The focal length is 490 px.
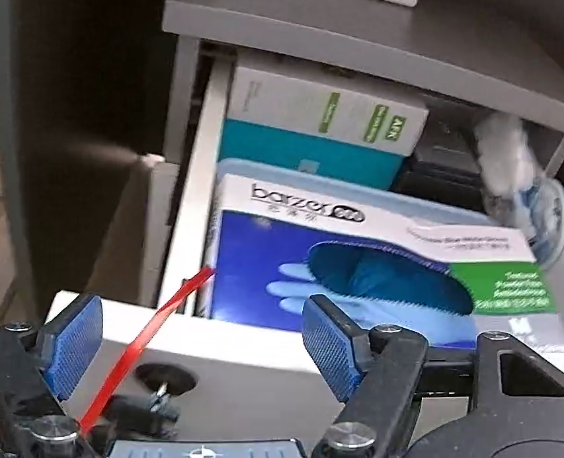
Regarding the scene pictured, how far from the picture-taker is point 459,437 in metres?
0.066

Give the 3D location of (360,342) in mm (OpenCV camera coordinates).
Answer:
(18, 25, 107)

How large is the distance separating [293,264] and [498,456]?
0.666 ft

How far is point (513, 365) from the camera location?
0.303 ft

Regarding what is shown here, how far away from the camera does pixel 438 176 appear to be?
16.38 inches

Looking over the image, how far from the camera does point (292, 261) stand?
10.28 inches

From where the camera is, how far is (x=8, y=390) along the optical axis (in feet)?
0.233

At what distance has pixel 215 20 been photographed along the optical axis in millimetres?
305

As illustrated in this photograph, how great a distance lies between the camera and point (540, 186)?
15.87 inches

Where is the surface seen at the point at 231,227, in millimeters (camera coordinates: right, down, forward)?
(-27, -1, 264)

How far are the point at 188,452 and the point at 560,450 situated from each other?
5.4 centimetres

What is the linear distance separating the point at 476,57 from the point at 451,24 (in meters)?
0.073

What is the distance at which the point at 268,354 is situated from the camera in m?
0.170

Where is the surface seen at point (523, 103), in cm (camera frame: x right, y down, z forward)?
(19.5, -9.3, 34.9)

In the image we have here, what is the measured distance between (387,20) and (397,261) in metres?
0.203

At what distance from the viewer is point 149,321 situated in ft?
0.540

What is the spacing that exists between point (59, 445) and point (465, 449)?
0.183ft

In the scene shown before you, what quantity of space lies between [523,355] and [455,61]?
301 mm
